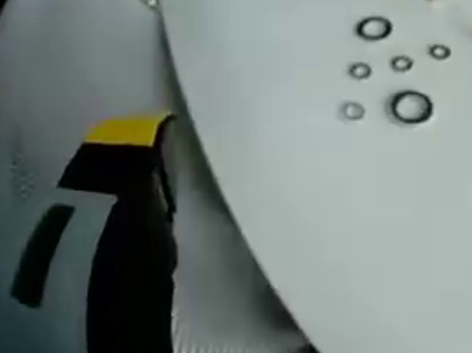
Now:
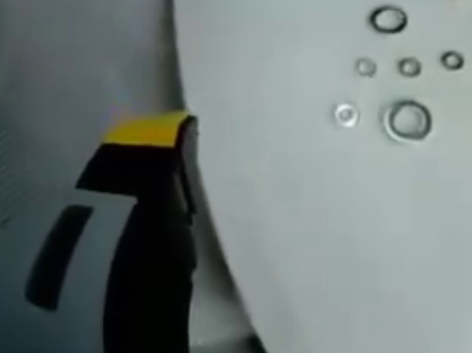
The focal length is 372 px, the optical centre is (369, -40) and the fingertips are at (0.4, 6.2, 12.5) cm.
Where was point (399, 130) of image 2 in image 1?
[403, 117]
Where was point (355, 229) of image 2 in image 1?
[379, 211]
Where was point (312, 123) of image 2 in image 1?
[320, 123]
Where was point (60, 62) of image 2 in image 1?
[70, 90]
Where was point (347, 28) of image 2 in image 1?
[337, 41]
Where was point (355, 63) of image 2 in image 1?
[351, 68]
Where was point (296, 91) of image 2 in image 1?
[300, 99]
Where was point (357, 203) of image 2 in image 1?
[376, 187]
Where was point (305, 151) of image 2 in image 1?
[317, 148]
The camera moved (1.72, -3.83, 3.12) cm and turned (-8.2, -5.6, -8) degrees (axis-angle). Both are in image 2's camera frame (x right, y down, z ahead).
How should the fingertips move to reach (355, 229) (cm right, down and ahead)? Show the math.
In image 1: (379, 211)
Lens distortion: too large to triangulate
Depth by eye: about 19.5 cm
Right of the camera: about -0.9 cm
Down from the camera: about 17.5 cm
Offset = (right, down, depth) - fingertips = (-0.9, 17.5, 19.5) - (0.4, 6.2, 12.5) = (-1.3, 11.3, 7.0) cm
Between the fingers? no
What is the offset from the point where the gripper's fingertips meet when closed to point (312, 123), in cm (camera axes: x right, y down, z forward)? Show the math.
In image 1: (320, 123)
Lens distortion: noticeable, but triangulation still works here
With the camera's turn undone = (320, 123) rotated by (8.2, 5.6, 8) degrees = (341, 56)
Disparity in y = 56 - 123 = -67 px
Pixels from centre = 56 - (-40) = 96 px
Depth = (focal length * move down - pixels from centre * move ahead) / disparity = (372 * (-3.83) - 96 * 3.12) / (-67) = (-1424.76 - 299.52) / (-67) = -1724.28 / (-67) = 25.7 cm
Right of the camera: about -4.3 cm
Down from the camera: about 12.2 cm
Offset = (right, down, depth) - fingertips = (-4.3, 12.2, 25.7) - (0.4, 6.2, 12.5) = (-4.7, 6.0, 13.2) cm
Between the fingers? no
